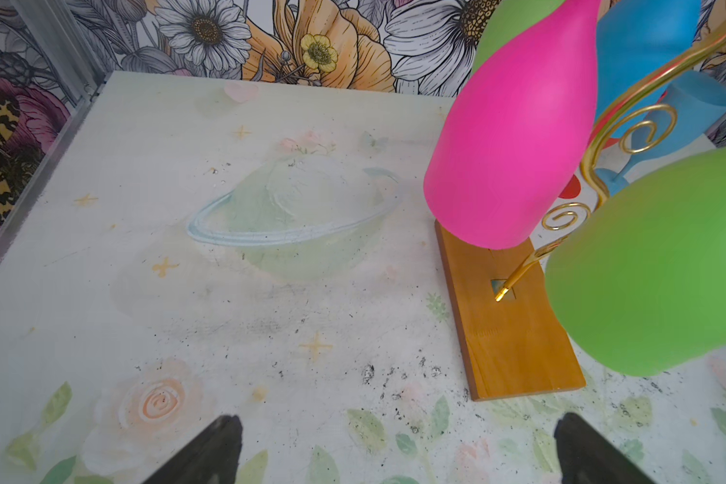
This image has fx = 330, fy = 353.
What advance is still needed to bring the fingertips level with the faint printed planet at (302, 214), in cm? Roughly 33.2 cm ahead of the tips.
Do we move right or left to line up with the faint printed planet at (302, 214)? Should be left.
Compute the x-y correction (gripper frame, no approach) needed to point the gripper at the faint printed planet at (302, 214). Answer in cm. The gripper should go 11.8 cm to the left and 6.2 cm down.
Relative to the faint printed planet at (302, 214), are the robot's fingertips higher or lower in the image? The robot's fingertips are lower in the image.
